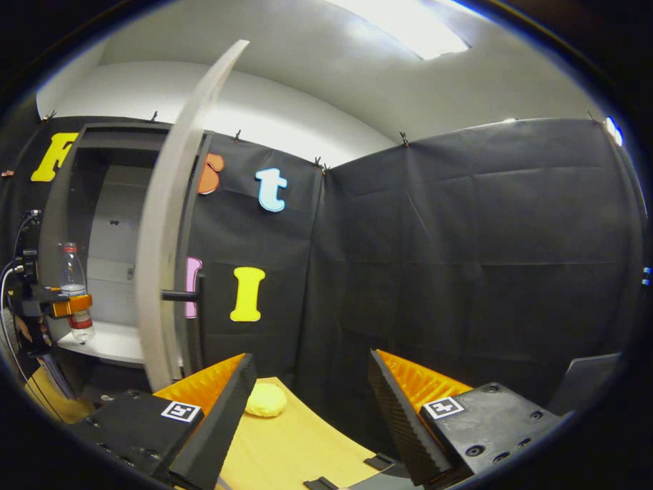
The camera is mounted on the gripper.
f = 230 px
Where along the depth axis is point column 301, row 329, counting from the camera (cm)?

114.8 cm

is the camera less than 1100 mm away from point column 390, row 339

yes

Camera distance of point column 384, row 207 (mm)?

976 mm

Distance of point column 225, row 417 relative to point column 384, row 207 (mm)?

997 mm

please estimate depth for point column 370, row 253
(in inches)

38.5 in

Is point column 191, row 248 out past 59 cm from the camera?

yes

